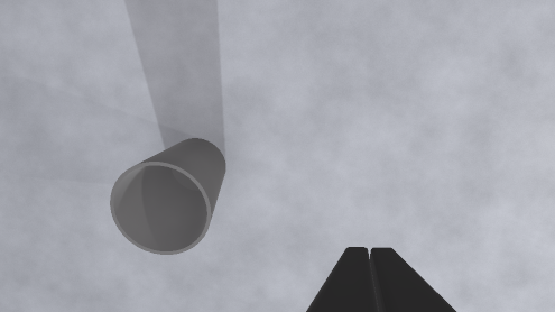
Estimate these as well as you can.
Q: Figure out the distance from the fingertips to the cup near (169, 196).
A: approx. 13 inches
Q: Figure out the distance from the fingertips to point (499, 29).
A: approx. 12 inches
Q: Figure out the distance from the fingertips to point (527, 60).
A: approx. 13 inches
